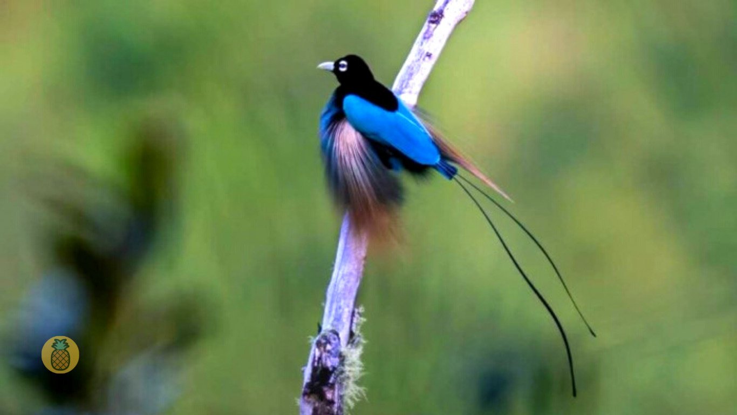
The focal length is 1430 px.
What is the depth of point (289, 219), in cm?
245.1
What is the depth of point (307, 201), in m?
2.463
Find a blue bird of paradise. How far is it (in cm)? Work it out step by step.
Pixel: (388, 152)
Opposite edges: (318, 66), (595, 335)
Size in the image = √((595 − 318)² + (335 − 66)²) = 386 px
Real size ≈ 50.0 cm
Depth = focal length × real size / size in the image = 1430 × 50.0 / 386 = 185.2 cm
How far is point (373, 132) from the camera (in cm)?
184.0
